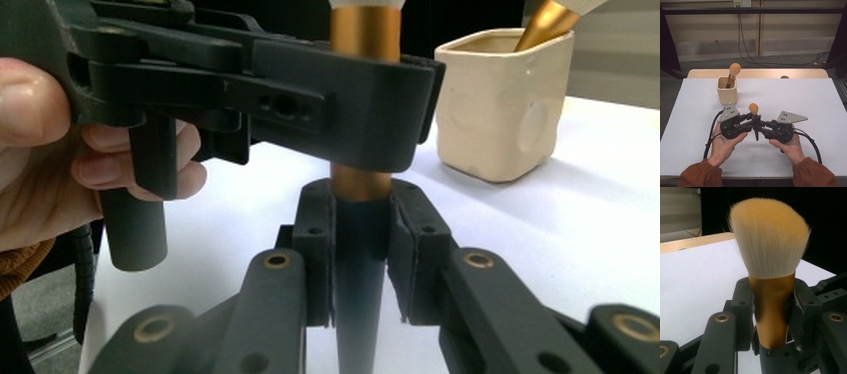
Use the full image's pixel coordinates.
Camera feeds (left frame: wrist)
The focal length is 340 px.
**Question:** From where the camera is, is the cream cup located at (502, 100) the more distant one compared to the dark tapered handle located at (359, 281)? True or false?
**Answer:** true

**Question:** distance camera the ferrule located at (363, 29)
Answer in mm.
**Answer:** 67 mm

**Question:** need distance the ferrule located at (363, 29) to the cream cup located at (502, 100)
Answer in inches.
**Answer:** 8.4 in

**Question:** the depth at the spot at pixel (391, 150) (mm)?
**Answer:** 70 mm

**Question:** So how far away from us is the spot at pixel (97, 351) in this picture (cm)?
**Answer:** 21.4 cm

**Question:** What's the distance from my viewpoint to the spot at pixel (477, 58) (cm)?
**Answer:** 24.0 cm

